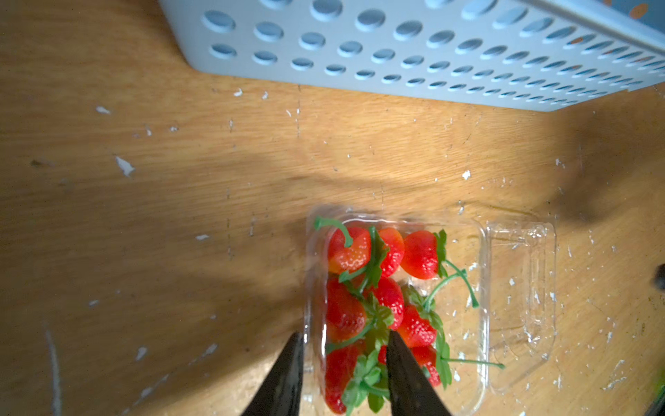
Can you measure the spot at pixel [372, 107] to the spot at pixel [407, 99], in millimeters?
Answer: 26 millimeters.
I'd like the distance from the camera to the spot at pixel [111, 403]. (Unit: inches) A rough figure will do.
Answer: 4 inches.
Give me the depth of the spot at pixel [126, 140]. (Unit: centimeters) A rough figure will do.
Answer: 9 centimeters.
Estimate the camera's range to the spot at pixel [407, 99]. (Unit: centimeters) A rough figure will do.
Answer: 14 centimeters.
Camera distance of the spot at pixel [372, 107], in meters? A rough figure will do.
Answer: 0.13 meters.
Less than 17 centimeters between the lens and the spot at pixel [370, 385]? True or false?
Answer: True.
